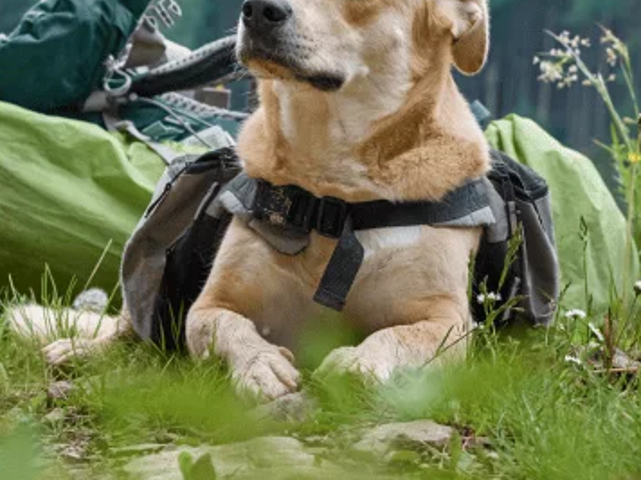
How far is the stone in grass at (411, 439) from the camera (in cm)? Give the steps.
Endpoints: (356, 441), (457, 433)
Real size: about 17.2 cm
Size in pixels = sqrt((457 - 356)^2 + (441 - 433)^2) = 101 px
Focal length: about 1370 px
Depth = focal length * real size / size in pixels = 1370 * 17.2 / 101 = 233.3 cm
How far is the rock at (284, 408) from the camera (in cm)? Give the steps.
Endpoints: (260, 414), (315, 402)
Real size: about 10.6 cm
Size in pixels = sqrt((315 - 260)^2 + (414 - 402)^2) = 56 px
Depth = focal length * real size / size in pixels = 1370 * 10.6 / 56 = 259.3 cm
